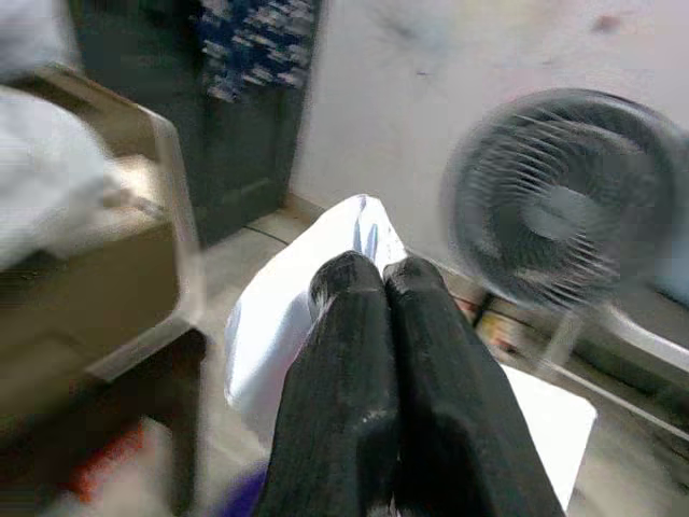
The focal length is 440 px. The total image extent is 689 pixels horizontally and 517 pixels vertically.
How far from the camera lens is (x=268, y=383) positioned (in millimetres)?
100

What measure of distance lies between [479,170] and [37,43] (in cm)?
45.9

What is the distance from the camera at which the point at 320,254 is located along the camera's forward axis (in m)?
0.114

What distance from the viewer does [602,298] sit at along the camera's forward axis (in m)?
0.500

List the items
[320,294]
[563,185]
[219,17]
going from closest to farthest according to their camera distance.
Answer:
1. [320,294]
2. [563,185]
3. [219,17]

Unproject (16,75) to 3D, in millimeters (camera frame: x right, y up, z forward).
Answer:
(-283, 156, 383)

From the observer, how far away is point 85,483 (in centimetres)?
76.8

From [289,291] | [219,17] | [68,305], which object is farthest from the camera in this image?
[219,17]

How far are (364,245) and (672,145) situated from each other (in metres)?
0.475

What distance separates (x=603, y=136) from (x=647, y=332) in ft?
1.796

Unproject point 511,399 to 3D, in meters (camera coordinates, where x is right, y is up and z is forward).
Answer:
(0.024, -0.020, 0.062)

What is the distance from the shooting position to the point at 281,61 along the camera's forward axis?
3.703 ft

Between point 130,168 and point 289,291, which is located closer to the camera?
point 289,291

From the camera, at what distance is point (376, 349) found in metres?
0.062

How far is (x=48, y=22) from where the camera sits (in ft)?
1.327

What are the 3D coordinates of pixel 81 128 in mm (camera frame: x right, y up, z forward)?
(-186, 90, 312)

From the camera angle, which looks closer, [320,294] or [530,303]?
[320,294]

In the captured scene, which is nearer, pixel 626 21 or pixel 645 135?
pixel 645 135

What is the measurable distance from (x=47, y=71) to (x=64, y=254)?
0.192 metres

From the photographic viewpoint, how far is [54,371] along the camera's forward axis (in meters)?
0.340

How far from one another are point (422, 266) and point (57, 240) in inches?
12.04

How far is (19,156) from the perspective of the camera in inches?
10.22

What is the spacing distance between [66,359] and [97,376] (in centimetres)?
7.8
